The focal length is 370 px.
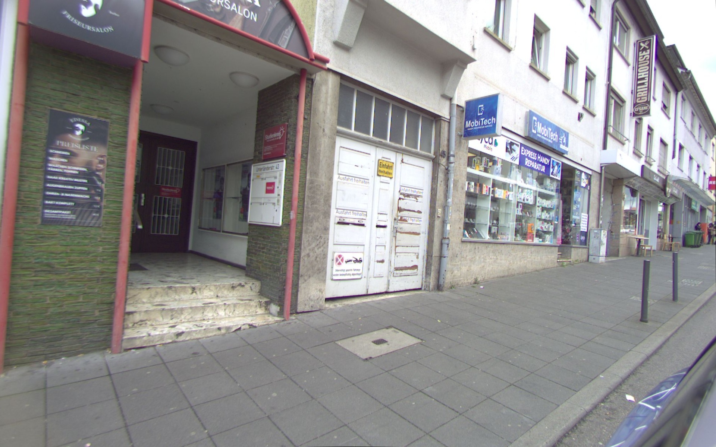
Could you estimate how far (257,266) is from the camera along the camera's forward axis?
520 cm

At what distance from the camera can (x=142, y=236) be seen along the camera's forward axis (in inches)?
293

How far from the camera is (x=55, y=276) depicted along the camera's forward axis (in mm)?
3193

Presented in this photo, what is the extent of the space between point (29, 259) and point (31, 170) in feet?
2.33

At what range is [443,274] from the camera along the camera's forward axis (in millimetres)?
6670

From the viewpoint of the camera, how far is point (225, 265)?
645 cm

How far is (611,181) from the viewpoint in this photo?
14723 mm

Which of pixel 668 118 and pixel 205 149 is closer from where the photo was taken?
pixel 205 149

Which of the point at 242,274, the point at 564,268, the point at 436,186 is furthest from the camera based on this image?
the point at 564,268

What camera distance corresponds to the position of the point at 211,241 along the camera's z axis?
7.23 meters

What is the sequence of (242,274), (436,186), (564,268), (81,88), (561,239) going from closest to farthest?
(81,88) → (242,274) → (436,186) → (564,268) → (561,239)

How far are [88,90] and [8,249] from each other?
143 cm

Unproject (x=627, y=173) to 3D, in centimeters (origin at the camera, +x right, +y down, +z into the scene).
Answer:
(1053, -168, 1420)

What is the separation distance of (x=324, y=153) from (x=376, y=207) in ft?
4.42

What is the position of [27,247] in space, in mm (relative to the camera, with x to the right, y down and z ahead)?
(-2692, 226, 3056)

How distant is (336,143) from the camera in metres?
5.08

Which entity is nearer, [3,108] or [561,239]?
[3,108]

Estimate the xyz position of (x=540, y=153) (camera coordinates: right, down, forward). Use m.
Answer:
(4.73, -1.59, 9.36)

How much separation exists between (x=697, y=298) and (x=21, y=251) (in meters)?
10.6

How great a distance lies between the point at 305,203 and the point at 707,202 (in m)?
37.6

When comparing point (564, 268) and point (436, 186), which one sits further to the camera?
point (564, 268)

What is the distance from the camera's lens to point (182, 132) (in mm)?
7913

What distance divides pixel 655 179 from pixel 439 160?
14.1m
